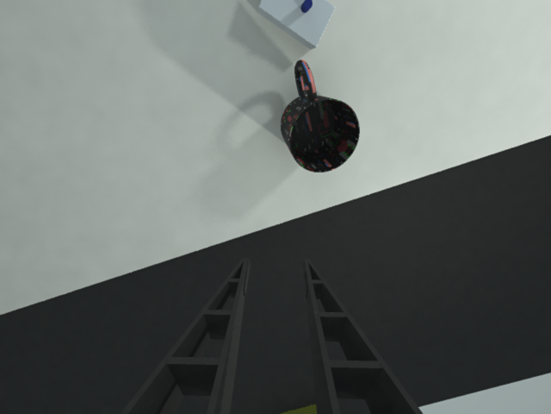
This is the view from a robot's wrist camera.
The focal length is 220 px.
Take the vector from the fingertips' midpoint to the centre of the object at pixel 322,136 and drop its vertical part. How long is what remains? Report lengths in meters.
around 0.074 metres
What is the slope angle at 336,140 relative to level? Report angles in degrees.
around 89°
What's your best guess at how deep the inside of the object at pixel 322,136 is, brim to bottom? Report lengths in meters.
around 0.074 metres
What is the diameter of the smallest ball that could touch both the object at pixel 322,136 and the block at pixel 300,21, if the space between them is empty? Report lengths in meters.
around 0.024 metres
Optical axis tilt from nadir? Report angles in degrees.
around 32°
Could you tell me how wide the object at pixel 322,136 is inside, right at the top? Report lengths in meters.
around 0.077 metres
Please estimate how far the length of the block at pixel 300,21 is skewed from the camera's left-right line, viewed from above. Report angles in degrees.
around 27°
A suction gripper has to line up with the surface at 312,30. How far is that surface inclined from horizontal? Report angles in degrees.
around 0°
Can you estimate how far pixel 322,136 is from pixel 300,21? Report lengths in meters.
around 0.132 metres
